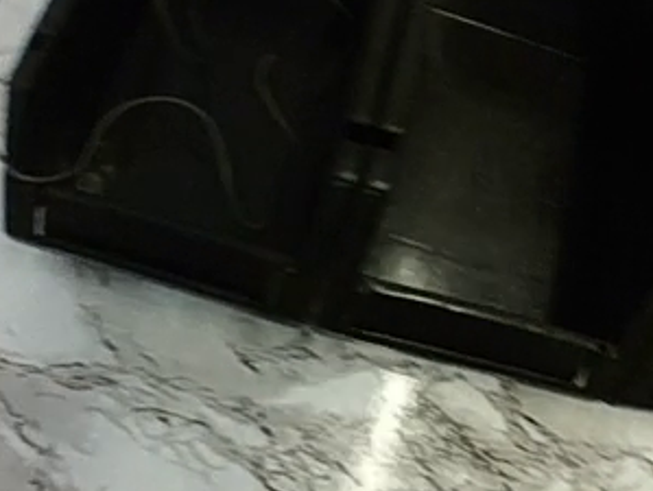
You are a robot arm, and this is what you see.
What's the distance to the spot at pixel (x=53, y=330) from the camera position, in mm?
~284 mm

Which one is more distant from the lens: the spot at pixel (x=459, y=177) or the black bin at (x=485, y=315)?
The spot at pixel (x=459, y=177)

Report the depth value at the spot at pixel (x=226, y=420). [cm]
~28.3 cm

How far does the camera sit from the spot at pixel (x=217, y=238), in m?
~0.254 m

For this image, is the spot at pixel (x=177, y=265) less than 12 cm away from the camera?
No

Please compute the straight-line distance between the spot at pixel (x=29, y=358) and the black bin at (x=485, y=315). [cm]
~17.8 cm

